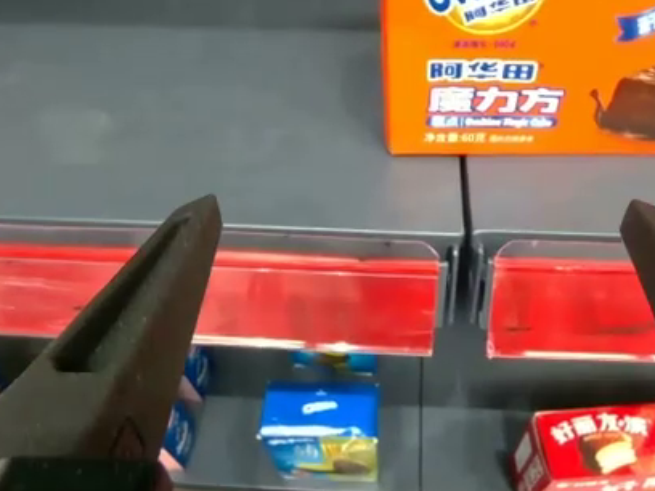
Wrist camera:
Input: distance camera the spot at column 642, row 485
Output: Roughly 430 millimeters.
Input: Is the spot at column 268, row 430 more in the foreground than the spot at column 522, row 222? Return a boolean.
Output: false
Input: Given the spot at column 151, row 44 and the spot at column 384, row 170, return the one closer to the camera.
Output: The spot at column 384, row 170 sits closer.
Input: Say which is more distant from the camera: the spot at column 463, row 93 or the spot at column 129, row 392.
Output: The spot at column 463, row 93.
Input: Give the 3D distance separating the spot at column 151, row 44 and the spot at column 642, row 485.
Output: Best guess: 503 millimeters.
Input: Estimate the distance that separates the spot at column 463, row 93 and the spot at column 268, row 430.
Output: Somewhere around 351 millimeters.
